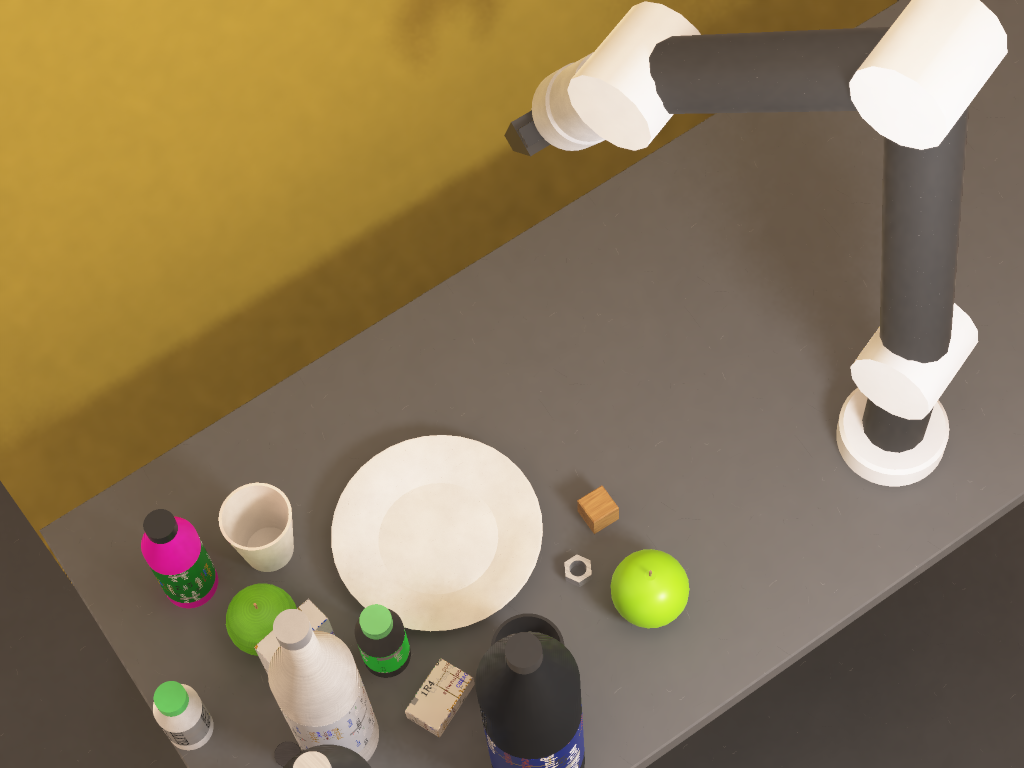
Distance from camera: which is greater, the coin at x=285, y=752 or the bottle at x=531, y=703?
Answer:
coin
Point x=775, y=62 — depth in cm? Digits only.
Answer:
148
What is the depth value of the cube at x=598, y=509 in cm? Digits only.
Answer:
189
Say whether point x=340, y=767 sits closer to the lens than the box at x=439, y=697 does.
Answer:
yep
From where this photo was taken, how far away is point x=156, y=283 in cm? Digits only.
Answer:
202
